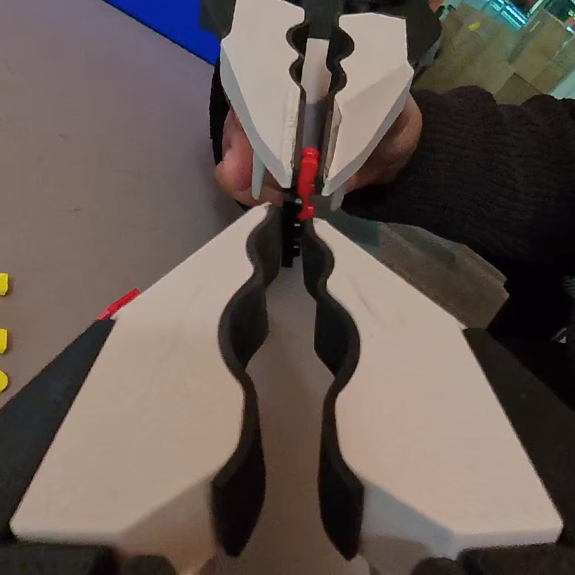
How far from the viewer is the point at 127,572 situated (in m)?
0.061

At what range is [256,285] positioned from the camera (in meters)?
0.106

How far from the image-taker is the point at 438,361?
88 millimetres

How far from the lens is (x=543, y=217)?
369 mm

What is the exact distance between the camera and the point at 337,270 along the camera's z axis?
0.109 meters

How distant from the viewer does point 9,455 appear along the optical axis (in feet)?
0.244
